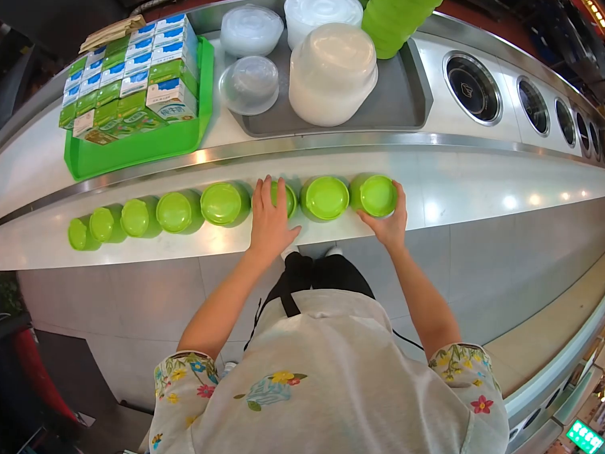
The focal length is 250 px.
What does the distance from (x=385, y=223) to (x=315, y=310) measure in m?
0.23

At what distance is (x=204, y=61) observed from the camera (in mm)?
392

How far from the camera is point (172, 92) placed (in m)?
0.32

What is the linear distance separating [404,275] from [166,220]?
1.750 ft

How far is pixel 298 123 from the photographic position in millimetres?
436

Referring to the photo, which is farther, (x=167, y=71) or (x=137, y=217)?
(x=137, y=217)

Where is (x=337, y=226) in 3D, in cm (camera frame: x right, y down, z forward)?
(8.3, -0.2, 58.9)

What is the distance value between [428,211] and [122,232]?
0.79 meters

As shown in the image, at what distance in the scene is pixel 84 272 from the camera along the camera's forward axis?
1.20m

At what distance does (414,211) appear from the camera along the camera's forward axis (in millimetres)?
587

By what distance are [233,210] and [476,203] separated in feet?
2.20

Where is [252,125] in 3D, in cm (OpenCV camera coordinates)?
(-9.5, -19.4, 43.5)

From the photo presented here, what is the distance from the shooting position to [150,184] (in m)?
0.53

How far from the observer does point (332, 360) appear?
0.30 metres

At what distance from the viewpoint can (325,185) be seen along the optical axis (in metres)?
0.52

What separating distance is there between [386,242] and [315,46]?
1.312ft

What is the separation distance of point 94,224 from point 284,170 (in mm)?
527

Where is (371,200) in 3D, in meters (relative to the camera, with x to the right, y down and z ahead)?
(0.149, -0.056, 0.514)

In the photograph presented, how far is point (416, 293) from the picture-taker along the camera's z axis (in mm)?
420
